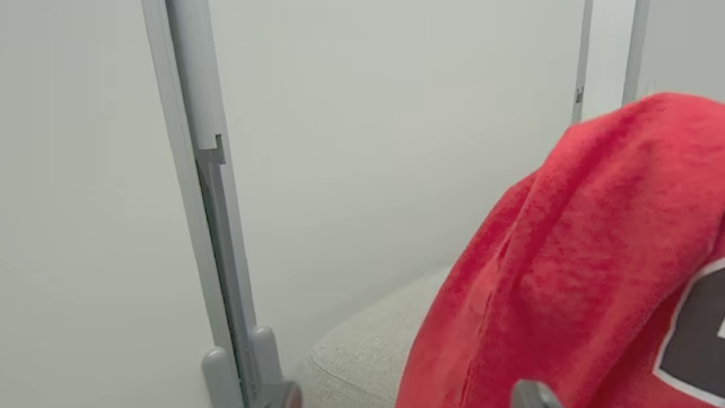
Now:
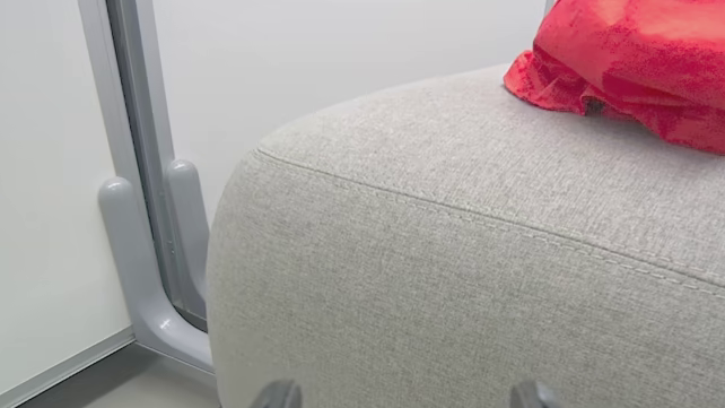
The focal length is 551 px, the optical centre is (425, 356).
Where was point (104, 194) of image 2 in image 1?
[206, 361]
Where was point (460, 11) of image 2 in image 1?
[489, 164]
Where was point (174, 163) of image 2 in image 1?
[256, 328]
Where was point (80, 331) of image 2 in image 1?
out of view
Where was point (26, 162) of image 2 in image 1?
[155, 348]
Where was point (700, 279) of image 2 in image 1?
out of view
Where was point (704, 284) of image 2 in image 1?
out of view
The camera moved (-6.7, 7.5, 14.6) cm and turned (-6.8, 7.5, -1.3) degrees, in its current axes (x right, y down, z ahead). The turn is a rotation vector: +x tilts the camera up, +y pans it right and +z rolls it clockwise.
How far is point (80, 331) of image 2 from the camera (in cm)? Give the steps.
In image 1: out of view, so can't triangulate
Depth by eye ≈ 56.5 cm
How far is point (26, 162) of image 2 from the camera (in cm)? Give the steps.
In image 1: (155, 348)
Lens distortion: too large to triangulate
Depth by eye ≈ 46.2 cm
